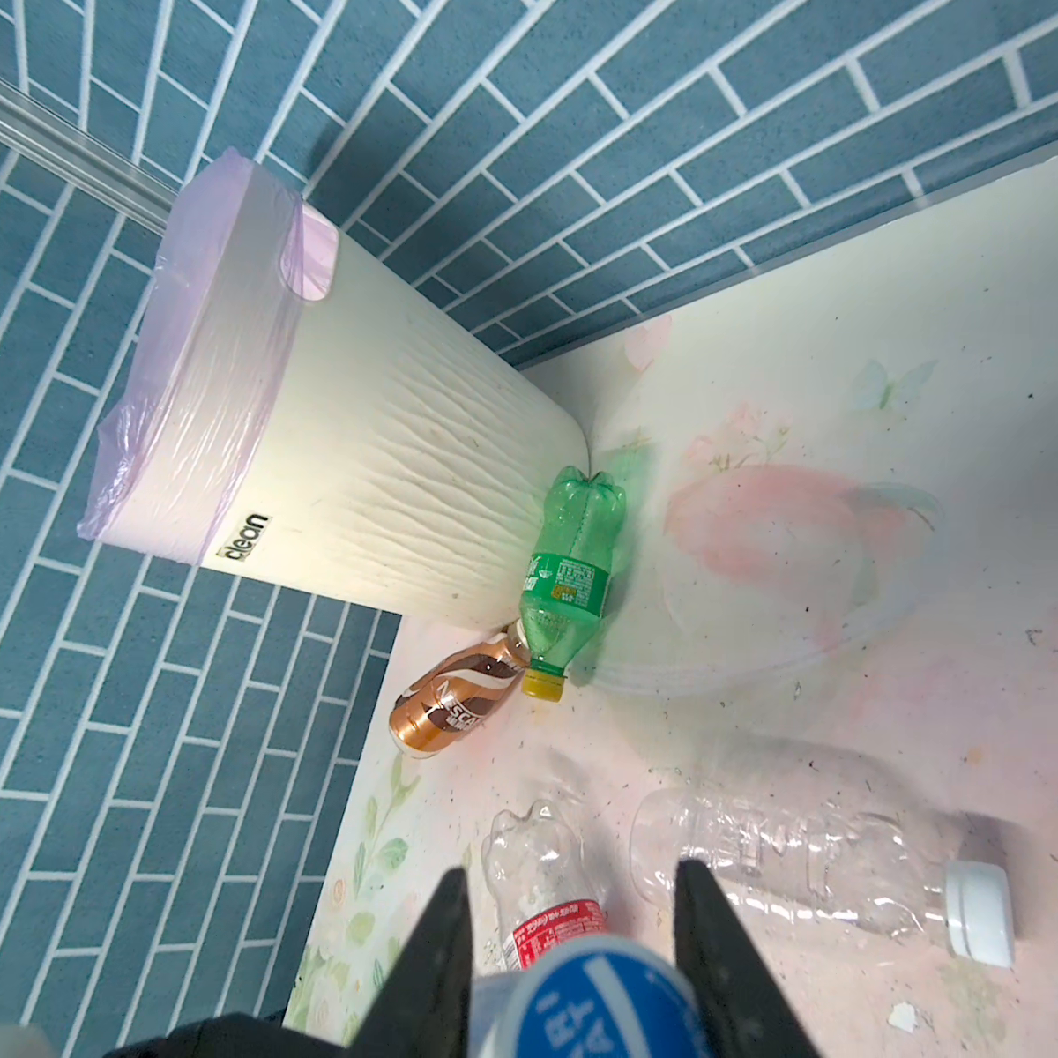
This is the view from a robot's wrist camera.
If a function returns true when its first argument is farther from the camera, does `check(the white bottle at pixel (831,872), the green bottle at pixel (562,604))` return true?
no
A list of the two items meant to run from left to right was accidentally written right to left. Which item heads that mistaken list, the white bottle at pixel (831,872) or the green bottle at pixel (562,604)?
the white bottle
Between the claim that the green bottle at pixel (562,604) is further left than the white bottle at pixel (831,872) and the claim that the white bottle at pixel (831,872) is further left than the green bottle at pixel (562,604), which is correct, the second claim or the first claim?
the first claim
